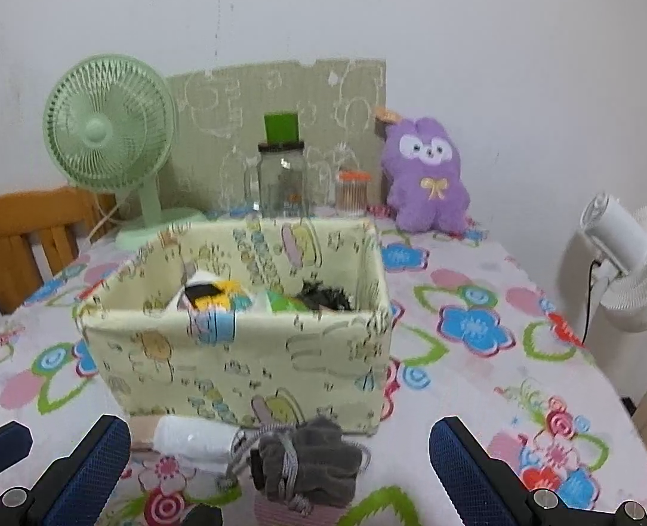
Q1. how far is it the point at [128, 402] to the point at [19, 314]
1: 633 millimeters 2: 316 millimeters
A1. 2

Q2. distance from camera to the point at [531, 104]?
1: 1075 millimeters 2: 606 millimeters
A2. 2

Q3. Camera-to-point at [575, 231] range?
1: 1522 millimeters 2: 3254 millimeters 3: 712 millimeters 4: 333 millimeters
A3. 3

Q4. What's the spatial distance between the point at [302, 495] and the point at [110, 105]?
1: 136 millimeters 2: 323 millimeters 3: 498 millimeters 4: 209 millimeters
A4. 3

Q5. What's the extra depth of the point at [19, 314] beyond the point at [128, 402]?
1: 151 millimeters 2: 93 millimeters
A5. 1

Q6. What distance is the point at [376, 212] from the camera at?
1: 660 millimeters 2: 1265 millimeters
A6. 1

